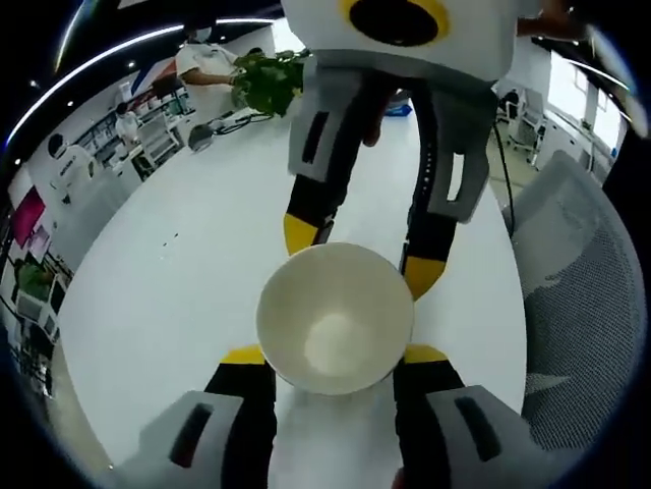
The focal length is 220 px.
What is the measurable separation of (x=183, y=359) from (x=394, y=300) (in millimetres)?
271

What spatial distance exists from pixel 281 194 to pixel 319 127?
0.305m

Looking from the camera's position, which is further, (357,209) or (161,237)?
(161,237)

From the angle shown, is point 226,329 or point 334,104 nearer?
point 334,104

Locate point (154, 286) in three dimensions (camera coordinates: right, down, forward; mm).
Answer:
(-309, 75, 279)

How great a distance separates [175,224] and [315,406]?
0.440 metres

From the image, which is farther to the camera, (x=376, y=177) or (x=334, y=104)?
(x=376, y=177)

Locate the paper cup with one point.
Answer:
[333,317]

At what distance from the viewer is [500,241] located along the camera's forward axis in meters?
0.253

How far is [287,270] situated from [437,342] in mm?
182

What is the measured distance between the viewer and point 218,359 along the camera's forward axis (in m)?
0.201

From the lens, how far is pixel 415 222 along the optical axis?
0.096 meters

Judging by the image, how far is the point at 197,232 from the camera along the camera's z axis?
35.0 cm

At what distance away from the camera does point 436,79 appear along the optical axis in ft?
0.199

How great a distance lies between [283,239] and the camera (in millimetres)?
309

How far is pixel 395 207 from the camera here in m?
0.324

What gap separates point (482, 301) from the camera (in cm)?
20.6

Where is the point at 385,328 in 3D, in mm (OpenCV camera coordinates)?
(25, 38, 91)
